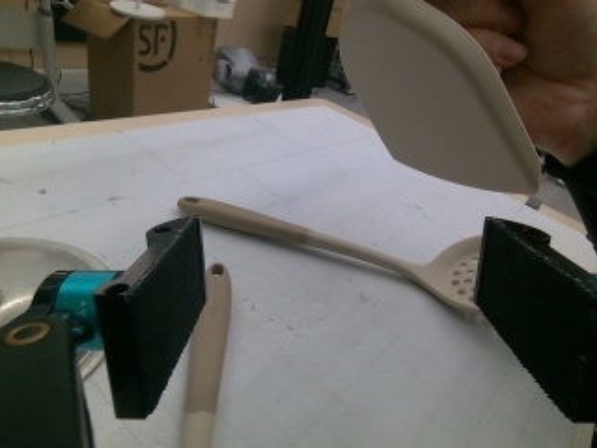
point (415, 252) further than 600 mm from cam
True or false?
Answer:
false
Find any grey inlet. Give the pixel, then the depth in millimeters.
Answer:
The camera can't see the grey inlet from here.
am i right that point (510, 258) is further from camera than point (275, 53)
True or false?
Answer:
false
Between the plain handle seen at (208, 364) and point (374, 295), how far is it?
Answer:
about 156 mm
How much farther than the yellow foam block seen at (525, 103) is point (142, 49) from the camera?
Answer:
I can't spot any yellow foam block.
